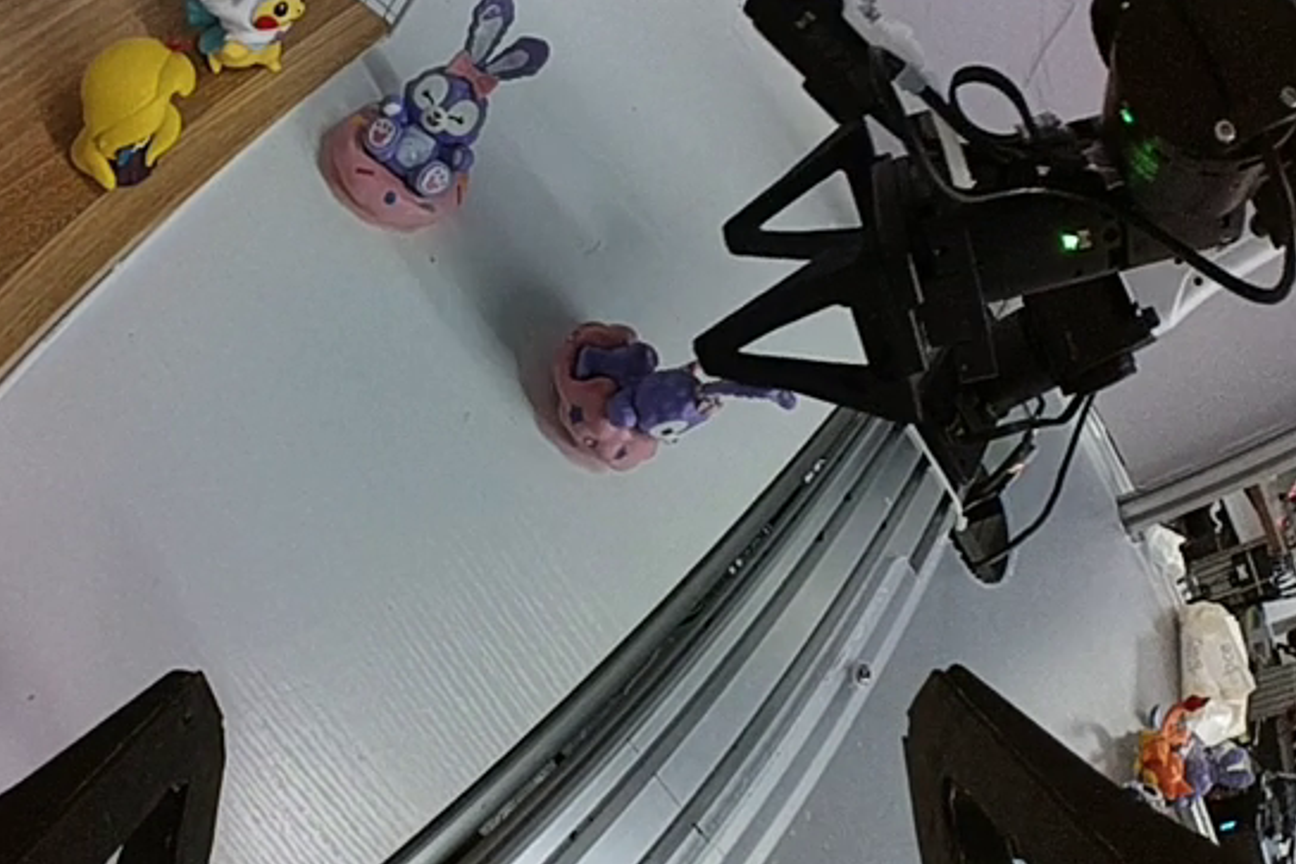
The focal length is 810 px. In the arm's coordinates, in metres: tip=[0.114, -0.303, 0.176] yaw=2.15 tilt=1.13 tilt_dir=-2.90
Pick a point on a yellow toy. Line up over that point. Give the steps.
Yellow toy: pixel (132, 124)
Going straight down, the gripper lands at: (239, 738)
Error right in the picture ≈ -0.085 m
Error up in the picture ≈ 0.167 m
Picture right, in the arm's axes = (cos(yaw), sin(yaw)) = (cos(2.15), sin(2.15)) = (-0.547, 0.837)
Picture up, in the arm's axes = (-sin(yaw), cos(yaw)) = (-0.837, -0.547)
Move = error right · picture right + error up · picture up = -0.085 · (-0.547, 0.837) + 0.167 · (-0.837, -0.547) = (-0.093, -0.162) m
Goal = tip + move = (0.114, -0.303) + (-0.093, -0.162) = (0.021, -0.465) m
Distance to move = √((-0.093)² + (-0.162)²) = 0.187 m
Already lined up (within 0.02 m)? 0.187 ≥ 0.02, so no
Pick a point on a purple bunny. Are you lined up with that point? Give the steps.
Purple bunny: pixel (425, 129)
Going straight down, the gripper lands at: (239, 738)
Error right in the picture ≈ 0.023 m
Error up in the picture ≈ 0.238 m
Picture right, in the arm's axes = (cos(yaw), sin(yaw)) = (cos(2.15), sin(2.15)) = (-0.547, 0.837)
Picture up, in the arm's axes = (-sin(yaw), cos(yaw)) = (-0.837, -0.547)
Move = error right · picture right + error up · picture up = 0.023 · (-0.547, 0.837) + 0.238 · (-0.837, -0.547) = (-0.212, -0.111) m
Goal = tip + move = (0.114, -0.303) + (-0.212, -0.111) = (-0.098, -0.414) m
Distance to move = √((-0.212)² + (-0.111)²) = 0.239 m
Lined up (within 0.02 m)? 0.239 ≥ 0.02, so no
